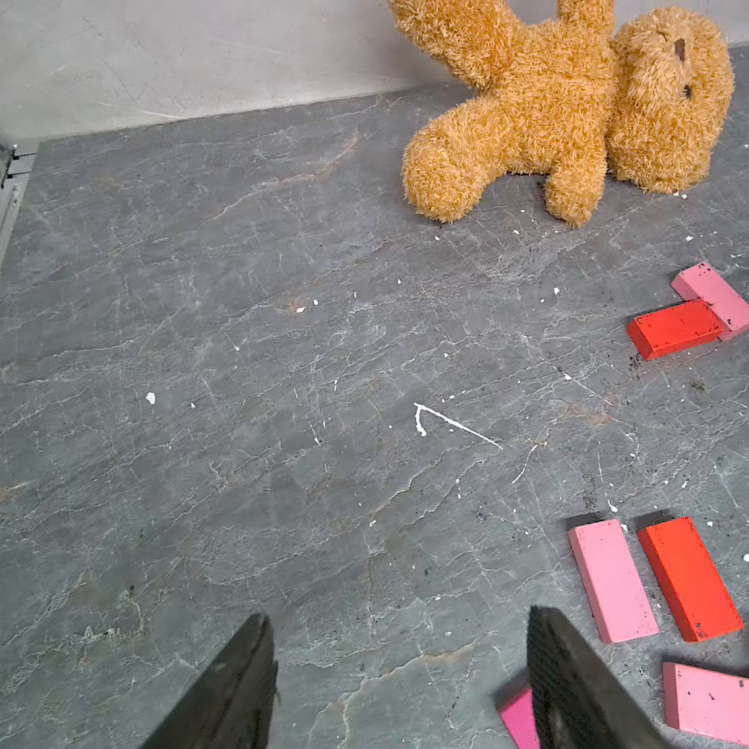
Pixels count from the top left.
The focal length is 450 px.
breadth of the light pink block at <617, 596>:
31mm
the light pink block at <617, 596> depth (from camera):
253mm
